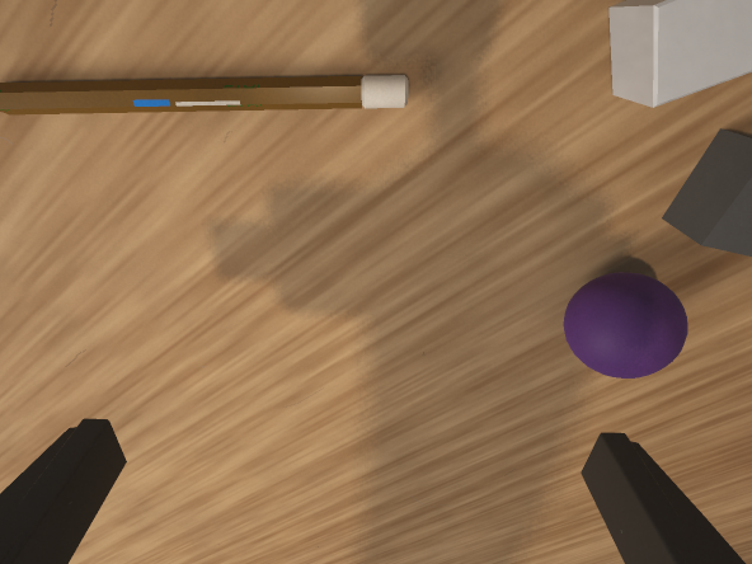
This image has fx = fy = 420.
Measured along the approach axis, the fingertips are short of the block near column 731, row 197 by 8cm.
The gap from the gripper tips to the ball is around 11cm.
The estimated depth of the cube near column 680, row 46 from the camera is 11cm.
